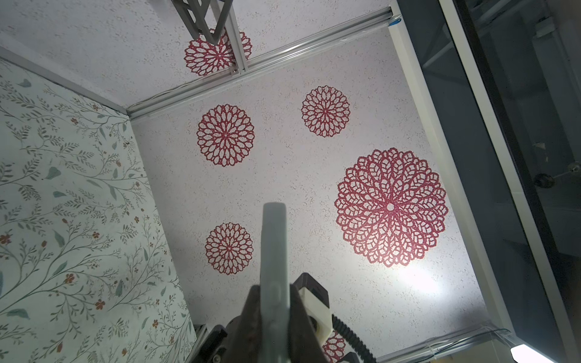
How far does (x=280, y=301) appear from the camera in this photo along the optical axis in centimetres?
7.1

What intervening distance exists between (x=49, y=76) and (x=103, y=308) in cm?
47.5

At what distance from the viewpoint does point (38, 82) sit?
0.405 metres

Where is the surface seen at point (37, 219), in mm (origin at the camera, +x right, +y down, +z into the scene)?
(-388, 61, 330)

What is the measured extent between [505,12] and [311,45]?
1.888 metres

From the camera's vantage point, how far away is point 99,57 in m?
0.489

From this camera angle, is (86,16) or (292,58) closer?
(86,16)

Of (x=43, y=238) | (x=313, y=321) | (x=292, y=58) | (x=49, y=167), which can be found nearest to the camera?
(x=313, y=321)

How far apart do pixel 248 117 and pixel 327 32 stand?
1.222ft

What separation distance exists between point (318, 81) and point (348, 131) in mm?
195

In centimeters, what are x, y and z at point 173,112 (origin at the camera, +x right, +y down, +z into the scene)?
(-36.4, -22.4, 72.2)

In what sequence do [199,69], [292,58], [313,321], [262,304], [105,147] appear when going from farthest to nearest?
[292,58] → [199,69] → [105,147] → [313,321] → [262,304]

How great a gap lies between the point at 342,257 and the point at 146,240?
612 millimetres

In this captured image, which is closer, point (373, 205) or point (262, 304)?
point (262, 304)

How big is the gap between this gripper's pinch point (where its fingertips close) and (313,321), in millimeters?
83

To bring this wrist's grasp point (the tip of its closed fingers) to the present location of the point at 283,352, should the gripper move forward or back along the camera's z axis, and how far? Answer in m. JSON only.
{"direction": "back", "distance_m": 0.030}

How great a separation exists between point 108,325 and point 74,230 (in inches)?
7.18

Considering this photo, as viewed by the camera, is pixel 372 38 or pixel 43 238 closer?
pixel 43 238

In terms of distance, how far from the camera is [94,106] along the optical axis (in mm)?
532

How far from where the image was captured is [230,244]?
71.5 centimetres

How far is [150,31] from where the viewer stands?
0.477m

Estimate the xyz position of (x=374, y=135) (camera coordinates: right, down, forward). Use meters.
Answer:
(0.343, -0.146, 0.715)

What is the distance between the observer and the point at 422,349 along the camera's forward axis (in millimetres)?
689

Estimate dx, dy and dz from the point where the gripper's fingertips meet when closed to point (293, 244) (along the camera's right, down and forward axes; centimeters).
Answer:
(5.8, 16.2, 61.9)

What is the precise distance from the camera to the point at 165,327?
526 mm

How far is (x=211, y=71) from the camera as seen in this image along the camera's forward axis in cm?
68.5

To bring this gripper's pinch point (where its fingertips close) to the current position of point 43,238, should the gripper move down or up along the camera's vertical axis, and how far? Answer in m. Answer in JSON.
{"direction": "down", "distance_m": 0.039}
